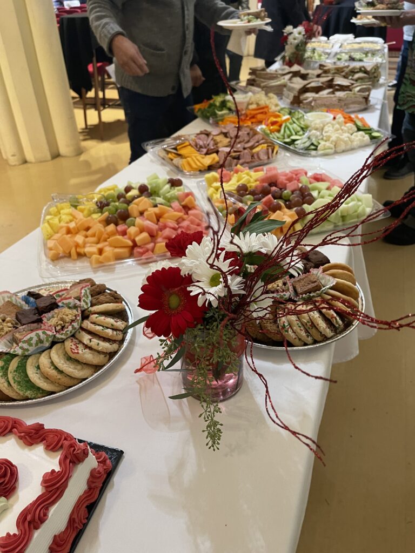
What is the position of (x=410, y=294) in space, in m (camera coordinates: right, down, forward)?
(1.11, 0.10, 2.36)

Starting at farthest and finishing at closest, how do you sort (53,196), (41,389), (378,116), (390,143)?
(390,143), (378,116), (53,196), (41,389)

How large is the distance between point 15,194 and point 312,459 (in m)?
3.62

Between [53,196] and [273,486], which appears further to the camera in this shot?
[53,196]

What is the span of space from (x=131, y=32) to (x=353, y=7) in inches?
141

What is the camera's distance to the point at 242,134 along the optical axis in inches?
83.7

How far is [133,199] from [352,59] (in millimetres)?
2501

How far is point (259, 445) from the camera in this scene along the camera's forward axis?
0.81m

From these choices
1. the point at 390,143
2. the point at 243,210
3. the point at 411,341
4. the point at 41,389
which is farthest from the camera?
the point at 390,143

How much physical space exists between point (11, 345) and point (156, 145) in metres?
1.43

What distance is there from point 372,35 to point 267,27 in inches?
132

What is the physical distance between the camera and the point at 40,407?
0.89 m

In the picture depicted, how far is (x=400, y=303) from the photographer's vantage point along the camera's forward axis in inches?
90.7

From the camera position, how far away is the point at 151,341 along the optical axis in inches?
41.8

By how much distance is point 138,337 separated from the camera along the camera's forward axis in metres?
1.07

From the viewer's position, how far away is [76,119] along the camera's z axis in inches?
208

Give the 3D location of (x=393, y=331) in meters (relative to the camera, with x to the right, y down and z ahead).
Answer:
(0.90, 0.27, 2.10)

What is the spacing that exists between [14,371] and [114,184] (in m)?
1.01

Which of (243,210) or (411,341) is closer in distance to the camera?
(243,210)

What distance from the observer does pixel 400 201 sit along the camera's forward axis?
529 millimetres

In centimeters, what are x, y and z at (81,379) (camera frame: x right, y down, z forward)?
(-27, 22, 92)

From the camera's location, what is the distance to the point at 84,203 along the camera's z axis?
160 cm

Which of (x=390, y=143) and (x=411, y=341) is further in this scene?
(x=390, y=143)
